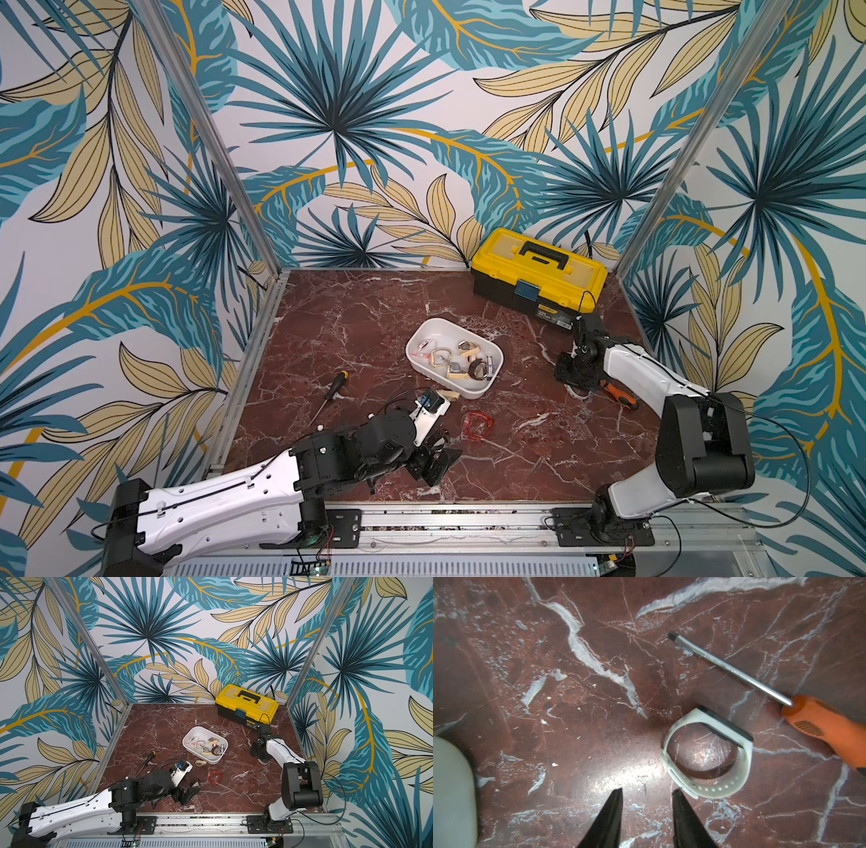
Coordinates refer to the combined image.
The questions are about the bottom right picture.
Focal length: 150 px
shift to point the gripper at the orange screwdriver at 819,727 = 11.4cm to the right and 3.4cm up
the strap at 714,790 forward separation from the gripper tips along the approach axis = 3.0cm
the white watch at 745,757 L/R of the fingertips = Right
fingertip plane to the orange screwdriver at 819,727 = 2.3cm
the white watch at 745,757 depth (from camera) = 12.6cm
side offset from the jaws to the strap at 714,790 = 6.1cm to the right
